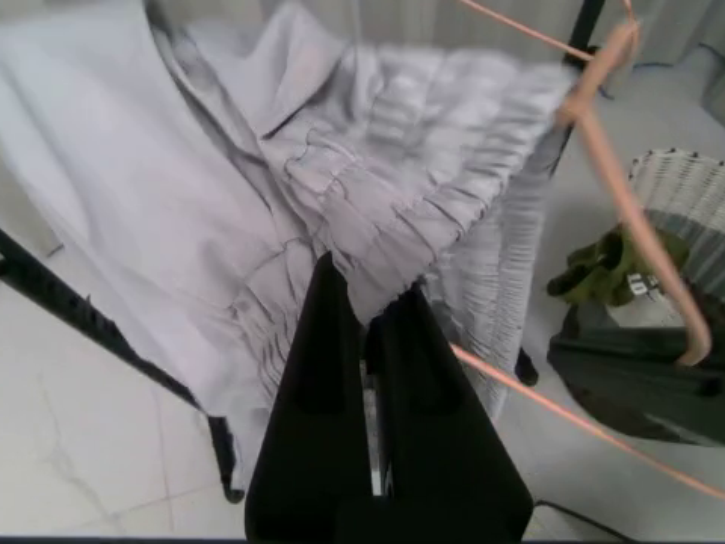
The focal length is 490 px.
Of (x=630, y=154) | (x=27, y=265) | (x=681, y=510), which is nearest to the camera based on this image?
(x=27, y=265)

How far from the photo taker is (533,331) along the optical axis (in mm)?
1220

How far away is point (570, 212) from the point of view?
1384 mm

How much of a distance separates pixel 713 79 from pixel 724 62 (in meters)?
0.07

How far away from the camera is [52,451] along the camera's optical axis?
1127 millimetres

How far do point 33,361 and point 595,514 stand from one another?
4.590ft

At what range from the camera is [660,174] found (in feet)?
3.14

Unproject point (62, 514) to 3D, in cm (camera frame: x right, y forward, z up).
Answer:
(-69.4, 106.1, -56.4)

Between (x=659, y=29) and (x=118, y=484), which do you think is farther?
(x=659, y=29)

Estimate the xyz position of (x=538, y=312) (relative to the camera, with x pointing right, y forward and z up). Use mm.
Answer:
(427, 1243, -98)

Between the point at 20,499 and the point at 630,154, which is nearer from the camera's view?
the point at 20,499

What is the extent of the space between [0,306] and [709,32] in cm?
226.5

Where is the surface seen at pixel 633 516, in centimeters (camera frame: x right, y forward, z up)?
(54.5, 103.8, -49.4)

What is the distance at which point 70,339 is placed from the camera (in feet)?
4.14

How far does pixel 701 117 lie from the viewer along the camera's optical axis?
1.52 meters

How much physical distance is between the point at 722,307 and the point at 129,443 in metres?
1.34

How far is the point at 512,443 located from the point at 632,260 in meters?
0.54

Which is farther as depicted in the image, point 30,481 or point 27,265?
point 30,481

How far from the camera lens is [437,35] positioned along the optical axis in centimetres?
118.3

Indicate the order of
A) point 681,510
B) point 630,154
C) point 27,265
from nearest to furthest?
1. point 27,265
2. point 681,510
3. point 630,154

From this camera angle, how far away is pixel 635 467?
1076mm

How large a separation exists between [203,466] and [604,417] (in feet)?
2.93

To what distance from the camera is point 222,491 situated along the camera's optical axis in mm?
1070
